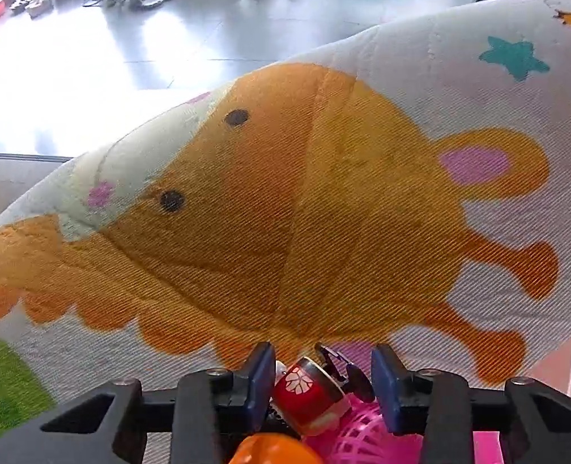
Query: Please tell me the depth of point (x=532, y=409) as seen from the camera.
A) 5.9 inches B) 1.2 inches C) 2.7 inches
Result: C
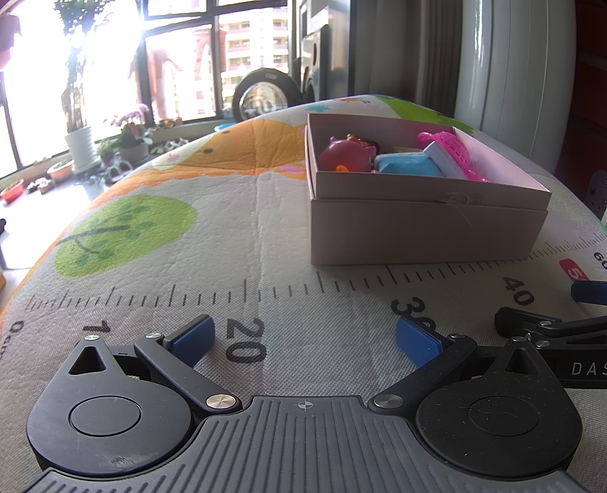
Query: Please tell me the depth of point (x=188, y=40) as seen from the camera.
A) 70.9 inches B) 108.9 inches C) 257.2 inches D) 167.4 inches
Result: A
